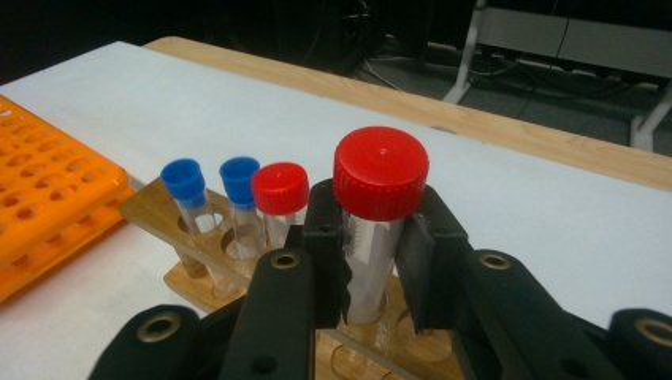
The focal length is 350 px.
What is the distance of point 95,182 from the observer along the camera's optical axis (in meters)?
0.250

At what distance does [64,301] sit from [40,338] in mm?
25

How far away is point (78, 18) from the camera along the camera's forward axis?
1.073 metres

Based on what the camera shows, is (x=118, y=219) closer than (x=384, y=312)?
No

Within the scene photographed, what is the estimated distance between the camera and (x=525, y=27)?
142.0 cm

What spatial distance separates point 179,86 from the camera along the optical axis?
46.0 cm

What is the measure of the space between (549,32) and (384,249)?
1.690m

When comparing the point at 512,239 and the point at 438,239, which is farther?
the point at 512,239

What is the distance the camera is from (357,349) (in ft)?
0.438

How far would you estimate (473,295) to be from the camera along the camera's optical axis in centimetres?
6.4

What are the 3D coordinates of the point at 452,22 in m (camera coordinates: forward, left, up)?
(1.934, -0.660, 0.941)

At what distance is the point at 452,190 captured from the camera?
308 mm

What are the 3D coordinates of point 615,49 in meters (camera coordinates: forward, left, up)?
(1.317, -1.079, 0.538)

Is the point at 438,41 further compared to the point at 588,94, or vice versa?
the point at 438,41

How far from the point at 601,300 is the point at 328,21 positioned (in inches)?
60.82

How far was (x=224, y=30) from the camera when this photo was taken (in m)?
1.564

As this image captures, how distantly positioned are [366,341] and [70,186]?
0.246 m
